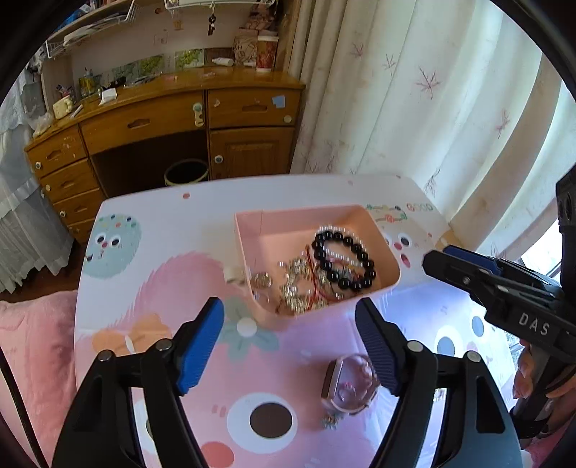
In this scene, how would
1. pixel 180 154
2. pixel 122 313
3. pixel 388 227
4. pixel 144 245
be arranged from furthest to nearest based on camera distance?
pixel 180 154, pixel 388 227, pixel 144 245, pixel 122 313

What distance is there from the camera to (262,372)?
195 mm

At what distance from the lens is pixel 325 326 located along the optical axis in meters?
0.23

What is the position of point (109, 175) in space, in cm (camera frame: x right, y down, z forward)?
(-78.3, -30.4, 71.6)

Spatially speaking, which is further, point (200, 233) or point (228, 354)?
point (200, 233)

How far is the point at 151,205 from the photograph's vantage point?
11.85 inches

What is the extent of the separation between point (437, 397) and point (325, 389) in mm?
164

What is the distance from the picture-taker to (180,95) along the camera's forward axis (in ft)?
1.75

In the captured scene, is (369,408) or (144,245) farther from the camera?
(144,245)

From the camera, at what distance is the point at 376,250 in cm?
27.8

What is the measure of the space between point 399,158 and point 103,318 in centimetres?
60.5

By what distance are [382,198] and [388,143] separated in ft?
0.44

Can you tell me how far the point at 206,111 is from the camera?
628 millimetres

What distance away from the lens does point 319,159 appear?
0.70m

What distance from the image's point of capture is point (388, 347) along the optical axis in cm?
7.2

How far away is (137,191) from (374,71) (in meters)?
1.29

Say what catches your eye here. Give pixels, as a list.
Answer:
- window (536, 252)

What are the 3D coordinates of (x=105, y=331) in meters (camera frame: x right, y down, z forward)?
(-0.214, 0.102, 0.181)
